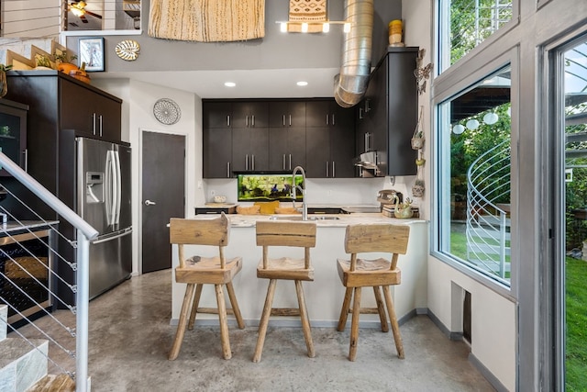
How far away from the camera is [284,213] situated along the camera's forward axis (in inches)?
189

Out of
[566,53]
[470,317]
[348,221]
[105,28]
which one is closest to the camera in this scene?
[566,53]

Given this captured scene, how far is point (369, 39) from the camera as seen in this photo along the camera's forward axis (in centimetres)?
357

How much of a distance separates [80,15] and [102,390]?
6.17 m

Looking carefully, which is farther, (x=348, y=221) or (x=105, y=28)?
(x=105, y=28)

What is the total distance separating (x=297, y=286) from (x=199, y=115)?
3.92 meters

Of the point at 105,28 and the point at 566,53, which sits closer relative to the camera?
the point at 566,53

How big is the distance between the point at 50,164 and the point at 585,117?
427cm

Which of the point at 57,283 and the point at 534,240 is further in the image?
the point at 57,283

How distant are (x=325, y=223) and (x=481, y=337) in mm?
1417

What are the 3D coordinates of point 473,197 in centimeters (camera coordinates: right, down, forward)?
(139, 1, 247)

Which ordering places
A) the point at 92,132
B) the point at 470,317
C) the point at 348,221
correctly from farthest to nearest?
the point at 92,132 > the point at 348,221 > the point at 470,317

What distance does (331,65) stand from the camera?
3.96m

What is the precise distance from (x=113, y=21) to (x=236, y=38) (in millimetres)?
2047

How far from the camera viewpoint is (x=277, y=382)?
2.03 meters

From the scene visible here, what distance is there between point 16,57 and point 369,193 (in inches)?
198

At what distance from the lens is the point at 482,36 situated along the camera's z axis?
2270 millimetres

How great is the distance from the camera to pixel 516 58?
1.83m

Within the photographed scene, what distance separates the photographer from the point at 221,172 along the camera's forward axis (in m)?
5.50

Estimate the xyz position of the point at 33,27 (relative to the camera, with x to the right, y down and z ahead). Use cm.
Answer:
(-394, -256, 488)

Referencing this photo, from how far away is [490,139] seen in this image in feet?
7.41

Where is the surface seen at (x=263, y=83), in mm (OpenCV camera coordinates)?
(-425, -1610, 4594)

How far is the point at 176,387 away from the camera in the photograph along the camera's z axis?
1984 millimetres
